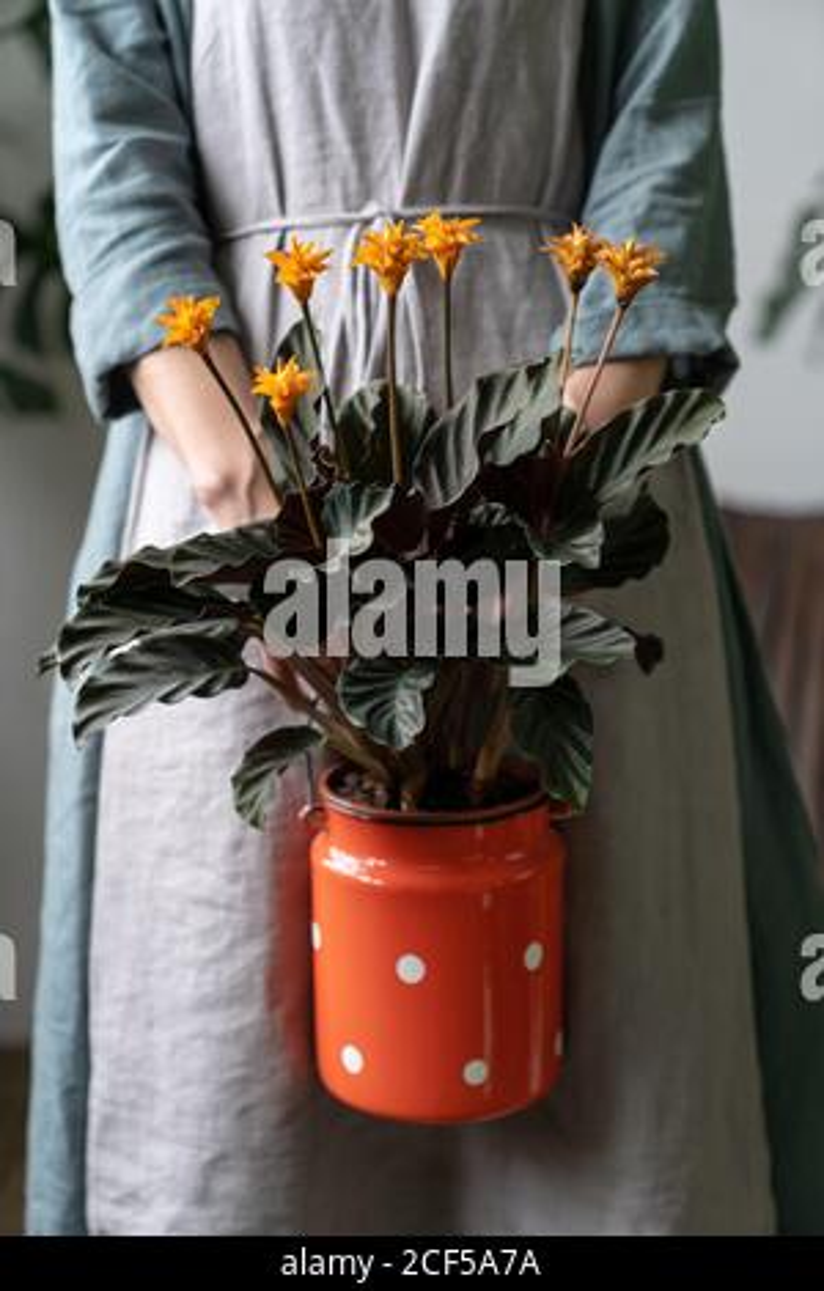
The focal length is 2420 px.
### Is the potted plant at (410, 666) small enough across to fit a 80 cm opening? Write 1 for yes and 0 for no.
1

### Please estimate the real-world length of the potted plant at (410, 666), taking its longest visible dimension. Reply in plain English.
I'd guess 49 cm.

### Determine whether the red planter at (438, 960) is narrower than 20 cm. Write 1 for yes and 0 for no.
1

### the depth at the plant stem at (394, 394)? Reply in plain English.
It's about 128 cm away.

